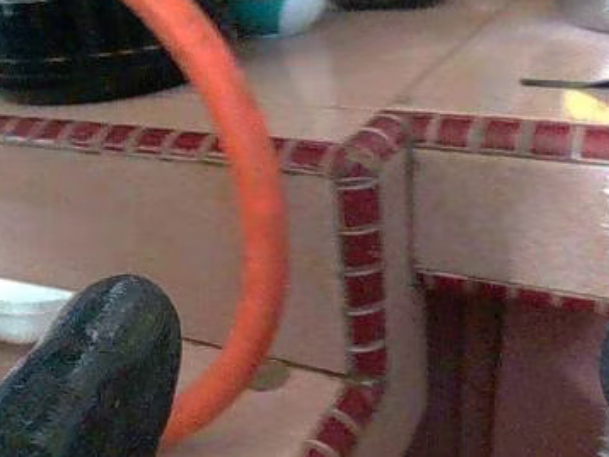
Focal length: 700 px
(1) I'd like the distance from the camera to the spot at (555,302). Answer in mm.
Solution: 304 mm
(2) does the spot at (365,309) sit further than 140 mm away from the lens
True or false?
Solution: True
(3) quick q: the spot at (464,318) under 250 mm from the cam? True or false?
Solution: False
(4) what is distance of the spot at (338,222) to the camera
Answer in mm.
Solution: 282 mm
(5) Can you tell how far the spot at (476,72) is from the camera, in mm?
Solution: 367 mm
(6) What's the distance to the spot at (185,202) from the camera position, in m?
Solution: 0.315 m
